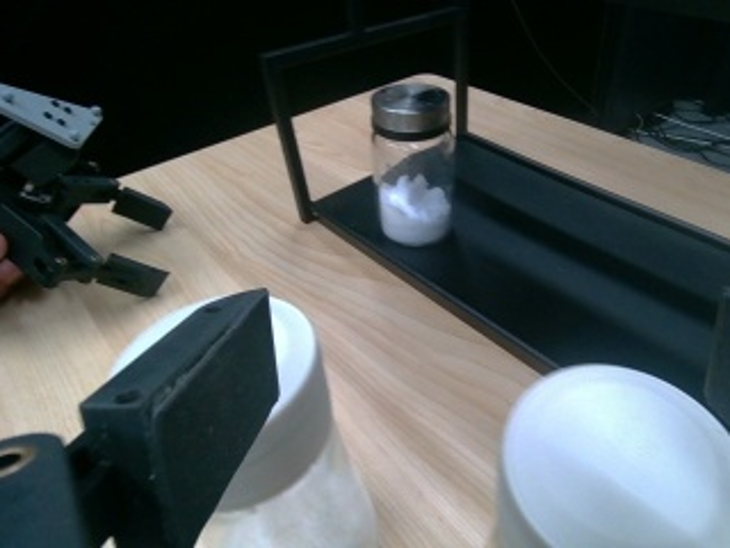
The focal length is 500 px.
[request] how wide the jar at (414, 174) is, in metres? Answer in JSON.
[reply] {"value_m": 0.055}
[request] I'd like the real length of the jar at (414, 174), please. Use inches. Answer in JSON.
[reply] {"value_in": 4.4}
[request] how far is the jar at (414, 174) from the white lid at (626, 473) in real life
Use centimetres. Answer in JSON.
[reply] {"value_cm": 25.8}
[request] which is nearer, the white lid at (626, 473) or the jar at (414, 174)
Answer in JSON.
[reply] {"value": "white lid"}
